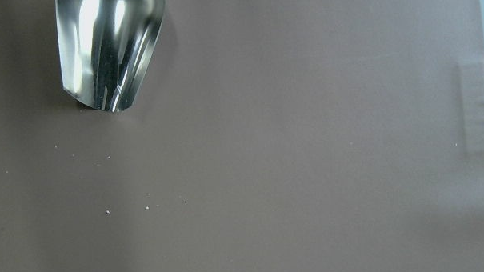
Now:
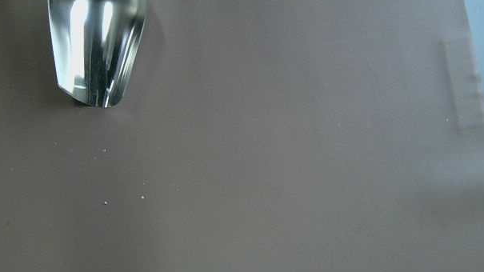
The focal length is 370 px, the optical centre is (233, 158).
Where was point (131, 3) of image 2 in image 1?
[146, 2]
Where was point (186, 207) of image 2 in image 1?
[192, 220]
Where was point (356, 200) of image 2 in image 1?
[363, 219]
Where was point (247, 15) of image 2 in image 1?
[266, 24]
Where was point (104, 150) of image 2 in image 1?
[108, 157]
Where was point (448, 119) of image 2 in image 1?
[457, 144]
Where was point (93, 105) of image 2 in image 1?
[99, 108]
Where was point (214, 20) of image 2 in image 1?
[232, 26]
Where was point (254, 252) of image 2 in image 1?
[258, 267]
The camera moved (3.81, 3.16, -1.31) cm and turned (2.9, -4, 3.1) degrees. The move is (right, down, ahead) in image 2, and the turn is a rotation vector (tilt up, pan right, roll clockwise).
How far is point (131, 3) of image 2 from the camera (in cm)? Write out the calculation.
In image 1: (146, 2)
Lens distortion: small
Corrected for the turn = (146, 2) rotated by (-2.9, 4, -3.1) degrees = (167, 30)
Disparity in x = 167 - 131 = 36 px
Pixels from centre = 167 - 233 = -66 px
Depth = (focal length * move right - pixels from centre * move ahead) / disparity = (370 * 3.81 - (-66) * (-1.31)) / 36 = (1409.7 - 86.46) / 36 = 1323.24 / 36 = 36.8 cm
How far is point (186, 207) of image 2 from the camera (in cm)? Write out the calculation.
In image 1: (192, 220)
Lens distortion: small
Corrected for the turn = (192, 220) rotated by (-2.9, 4, -3.1) degrees = (222, 241)
Disparity in x = 222 - 186 = 36 px
Pixels from centre = 222 - 233 = -11 px
Depth = (focal length * move right - pixels from centre * move ahead) / disparity = (370 * 3.81 - (-11) * (-1.31)) / 36 = (1409.7 - 14.41) / 36 = 1395.29 / 36 = 38.8 cm
